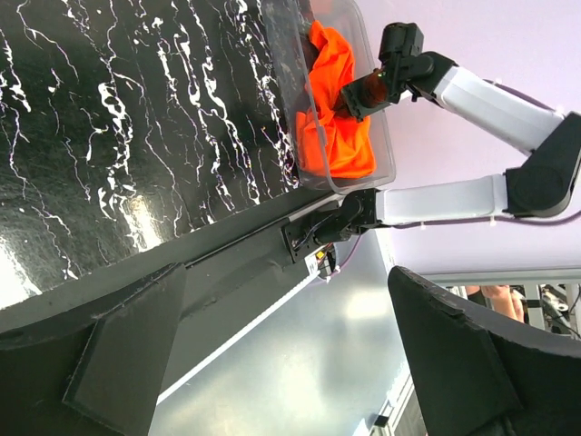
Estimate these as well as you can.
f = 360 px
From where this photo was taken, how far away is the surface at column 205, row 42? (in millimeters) Looks like 549 millimeters.
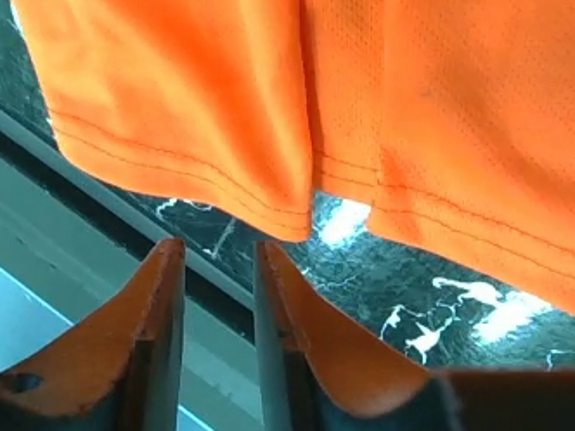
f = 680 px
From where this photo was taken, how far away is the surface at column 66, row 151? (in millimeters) Looks like 236 millimeters.
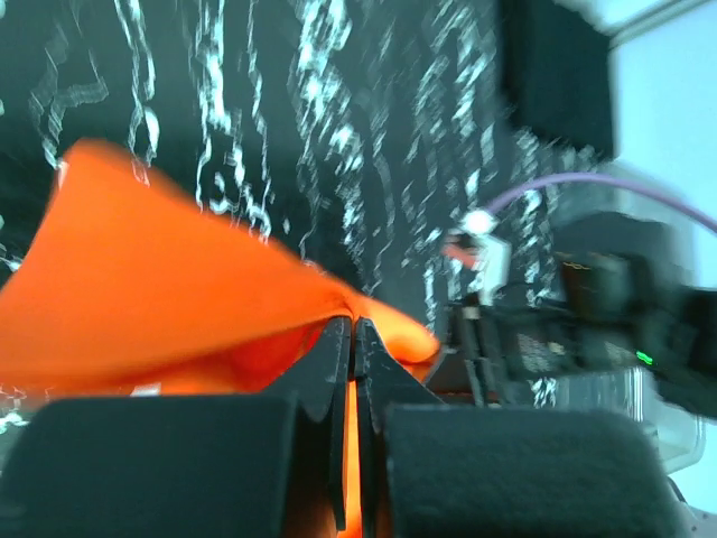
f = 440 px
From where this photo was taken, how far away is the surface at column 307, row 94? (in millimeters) Looks like 418 millimeters.
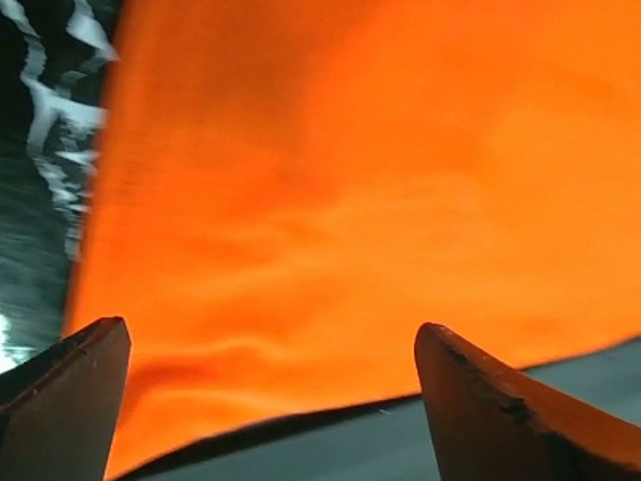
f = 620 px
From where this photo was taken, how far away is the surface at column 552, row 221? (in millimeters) Looks like 234 millimeters.
